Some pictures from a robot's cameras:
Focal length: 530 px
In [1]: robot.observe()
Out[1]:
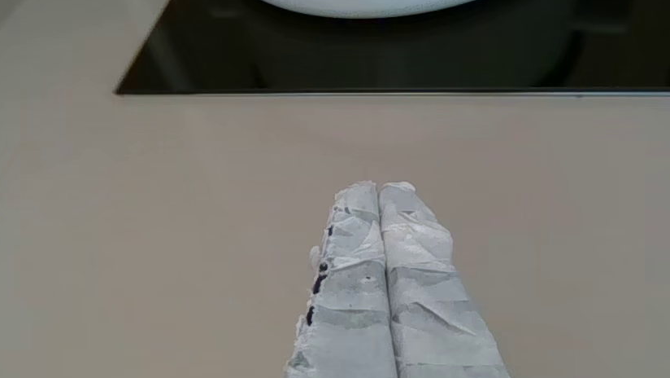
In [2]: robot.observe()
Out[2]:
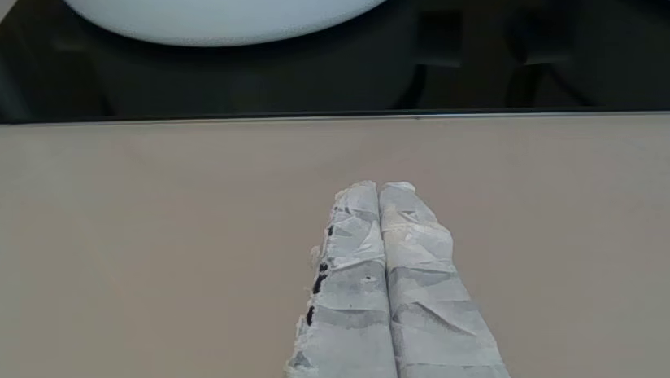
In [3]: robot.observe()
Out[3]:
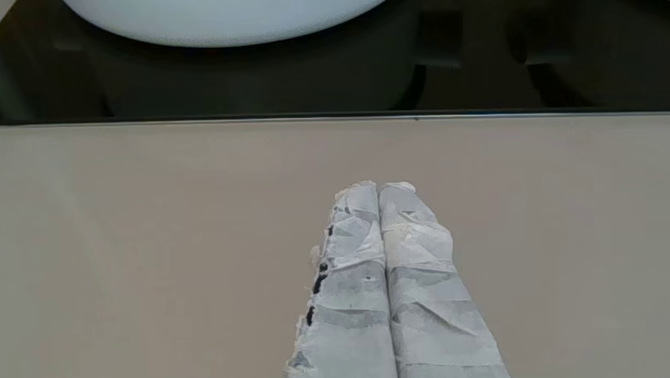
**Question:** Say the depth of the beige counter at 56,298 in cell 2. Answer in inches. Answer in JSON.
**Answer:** {"value_in": 10.3}

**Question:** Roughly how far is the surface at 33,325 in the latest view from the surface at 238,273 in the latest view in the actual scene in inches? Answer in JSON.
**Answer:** {"value_in": 4.0}

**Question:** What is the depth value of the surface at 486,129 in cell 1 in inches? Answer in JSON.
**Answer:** {"value_in": 12.6}

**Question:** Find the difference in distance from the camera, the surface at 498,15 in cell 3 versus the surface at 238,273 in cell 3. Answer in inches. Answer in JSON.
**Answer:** {"value_in": 5.6}

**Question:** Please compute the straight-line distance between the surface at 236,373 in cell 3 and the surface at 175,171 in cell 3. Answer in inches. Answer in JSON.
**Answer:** {"value_in": 5.4}

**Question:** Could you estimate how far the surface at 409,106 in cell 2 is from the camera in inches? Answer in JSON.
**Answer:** {"value_in": 13.5}

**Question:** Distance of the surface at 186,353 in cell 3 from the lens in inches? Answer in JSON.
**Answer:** {"value_in": 9.4}

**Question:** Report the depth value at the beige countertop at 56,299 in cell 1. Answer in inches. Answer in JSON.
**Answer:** {"value_in": 12.0}

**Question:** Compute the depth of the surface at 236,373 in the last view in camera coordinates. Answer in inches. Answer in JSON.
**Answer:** {"value_in": 9.0}

